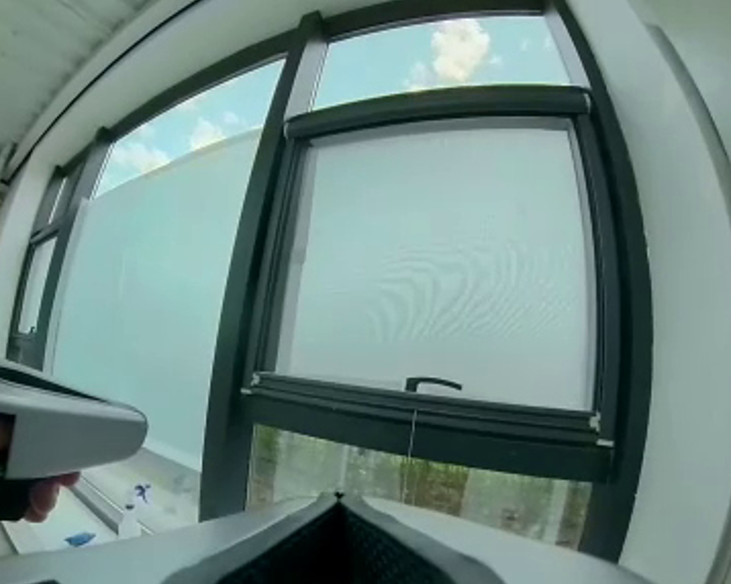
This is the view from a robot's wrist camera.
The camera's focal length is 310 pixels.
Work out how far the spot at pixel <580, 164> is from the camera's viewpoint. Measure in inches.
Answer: It's 25.0 in away.
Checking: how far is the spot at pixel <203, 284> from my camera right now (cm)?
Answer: Depth: 92.4 cm.
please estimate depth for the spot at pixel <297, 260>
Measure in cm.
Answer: Its depth is about 84.9 cm.
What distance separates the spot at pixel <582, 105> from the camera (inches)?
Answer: 25.0 in from the camera.
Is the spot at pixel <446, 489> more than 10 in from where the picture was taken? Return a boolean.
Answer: true
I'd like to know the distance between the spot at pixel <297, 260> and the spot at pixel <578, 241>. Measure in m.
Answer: My estimate is 0.701 m.
